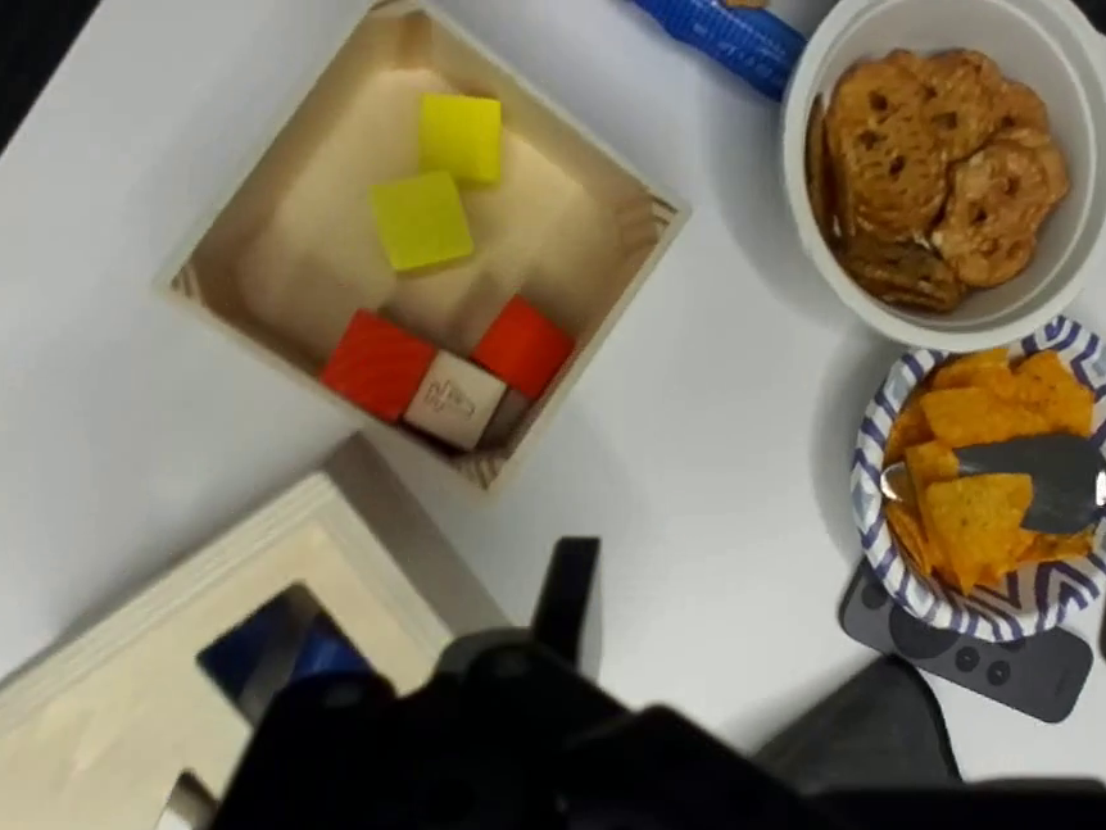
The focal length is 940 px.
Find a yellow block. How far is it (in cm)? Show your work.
Pixel: (456, 117)
Opposite edges: (459, 178), (461, 96)
Span in the image = √((461 − 459)² + (178 − 96)²) = 82 px
Real span ≈ 3.0 cm
Distance from the camera = focal length × real span / span in the image = 940 × 3.0 / 82 = 34.4 cm
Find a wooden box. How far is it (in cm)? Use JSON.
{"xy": [280, 267], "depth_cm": 37.0}
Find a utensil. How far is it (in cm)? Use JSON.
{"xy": [1060, 459], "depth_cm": 43.5}
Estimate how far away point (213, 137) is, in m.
0.365
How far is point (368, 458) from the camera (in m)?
0.386
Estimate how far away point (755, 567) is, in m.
0.434
